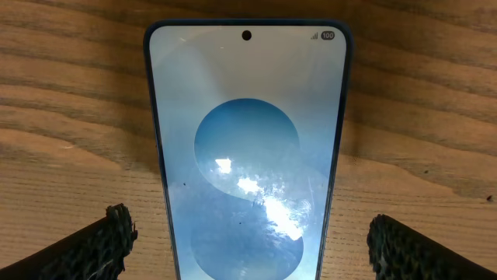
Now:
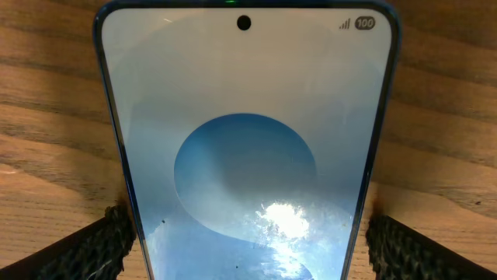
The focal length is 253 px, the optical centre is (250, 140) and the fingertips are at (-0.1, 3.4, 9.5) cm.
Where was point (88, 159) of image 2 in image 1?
[128, 137]
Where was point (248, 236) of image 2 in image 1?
[248, 195]
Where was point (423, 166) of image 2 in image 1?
[381, 141]
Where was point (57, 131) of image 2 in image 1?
[107, 114]
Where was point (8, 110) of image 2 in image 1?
[73, 99]
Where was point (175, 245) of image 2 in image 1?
[192, 204]
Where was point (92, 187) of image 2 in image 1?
[129, 159]
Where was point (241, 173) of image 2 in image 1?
[244, 144]
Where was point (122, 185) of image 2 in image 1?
[154, 155]
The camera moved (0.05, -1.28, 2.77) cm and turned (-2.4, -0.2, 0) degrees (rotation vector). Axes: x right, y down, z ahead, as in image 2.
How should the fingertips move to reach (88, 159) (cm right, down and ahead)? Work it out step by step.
Same point in image 1: (128, 137)
Lens distortion: small
Corrected for the turn = (128, 137) rotated by (2.4, 0.2, 0) degrees = (129, 126)
Parallax in x = 129 - 88 = 41 px
Pixels from centre = 129 - 250 = -121 px
Depth = (focal length * move right - pixels from centre * move ahead) / parallax = (253 * 0.05 - (-121) * 2.77) / 41 = (12.65 - (-335.17)) / 41 = 347.82 / 41 = 8.5 cm
Right of the camera = (x - centre x) * depth / focal length = (88 - 250) * 8.5 / 253 = -5.4 cm
Down from the camera = (y - centre y) * depth / focal length = (159 - 140) * 8.5 / 253 = 0.6 cm
Offset = (right, down, depth) - fingertips = (-5.4, 0.6, 8.5) - (-0.1, 3.4, 9.5) = (-5.3, -2.8, -1.0) cm
Would closing now pinch that exact spot? no
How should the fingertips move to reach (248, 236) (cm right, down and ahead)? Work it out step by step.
Same point in image 1: (248, 195)
Lens distortion: small
Corrected for the turn = (248, 195) rotated by (2.4, 0.2, 0) degrees = (249, 184)
Parallax in y = 184 - 236 = -52 px
Pixels from centre = 184 - 140 = 44 px
Depth = (focal length * move down - pixels from centre * move ahead) / parallax = (253 * (-1.28) - 44 * 2.77) / (-52) = (-323.84 - 121.88) / (-52) = -445.72 / (-52) = 8.6 cm
Right of the camera = (x - centre x) * depth / focal length = (248 - 250) * 8.6 / 253 = -0.1 cm
Down from the camera = (y - centre y) * depth / focal length = (236 - 140) * 8.6 / 253 = 3.3 cm
Offset = (right, down, depth) - fingertips = (-0.1, 3.3, 8.6) - (-0.1, 3.4, 9.5) = (0.0, -0.1, -0.9) cm
Would closing now pinch that exact spot? yes
